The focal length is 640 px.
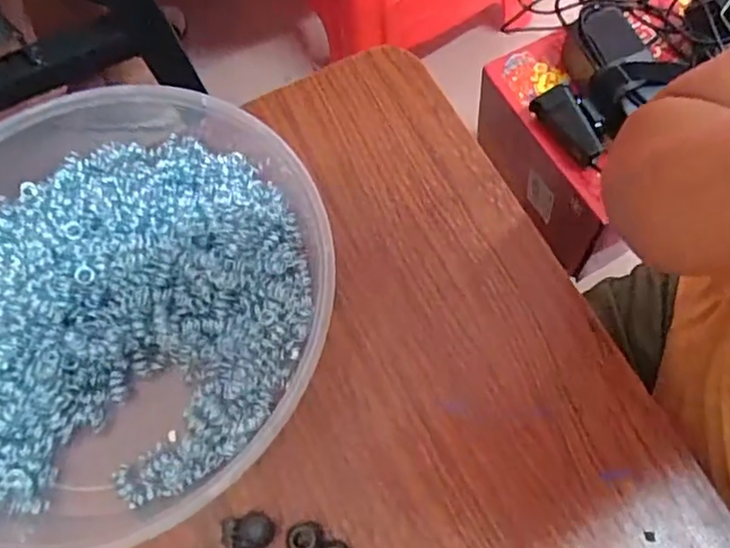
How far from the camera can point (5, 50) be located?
45.9 cm

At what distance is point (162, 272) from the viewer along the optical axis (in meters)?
0.323

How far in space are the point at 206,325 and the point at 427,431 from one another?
4.71 inches

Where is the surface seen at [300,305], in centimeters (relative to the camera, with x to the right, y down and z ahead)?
(-3.1, 1.4, 33.2)

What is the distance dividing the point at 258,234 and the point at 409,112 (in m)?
0.122

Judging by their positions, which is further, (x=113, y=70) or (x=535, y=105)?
(x=535, y=105)

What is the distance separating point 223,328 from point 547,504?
6.90 inches

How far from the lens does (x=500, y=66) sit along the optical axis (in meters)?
0.598

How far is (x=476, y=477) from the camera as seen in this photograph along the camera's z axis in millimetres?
310

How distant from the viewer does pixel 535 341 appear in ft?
1.061

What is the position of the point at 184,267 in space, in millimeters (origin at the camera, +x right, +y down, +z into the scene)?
(-85, -5, 323)

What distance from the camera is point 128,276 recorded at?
1.055ft

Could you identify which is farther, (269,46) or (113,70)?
(269,46)

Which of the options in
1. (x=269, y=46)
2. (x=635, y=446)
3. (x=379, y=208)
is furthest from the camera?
(x=269, y=46)

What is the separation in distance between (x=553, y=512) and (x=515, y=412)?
46 mm

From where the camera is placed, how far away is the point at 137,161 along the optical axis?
379mm

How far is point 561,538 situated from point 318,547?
0.109 metres

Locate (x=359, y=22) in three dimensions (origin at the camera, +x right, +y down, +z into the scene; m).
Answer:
(-0.006, -0.392, 0.963)

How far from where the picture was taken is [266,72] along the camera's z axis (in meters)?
1.066

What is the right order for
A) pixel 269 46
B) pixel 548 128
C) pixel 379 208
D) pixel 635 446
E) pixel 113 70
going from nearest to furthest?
pixel 635 446, pixel 379 208, pixel 113 70, pixel 548 128, pixel 269 46

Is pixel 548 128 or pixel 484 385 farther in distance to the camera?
pixel 548 128

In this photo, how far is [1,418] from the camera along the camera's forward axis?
32.4 centimetres
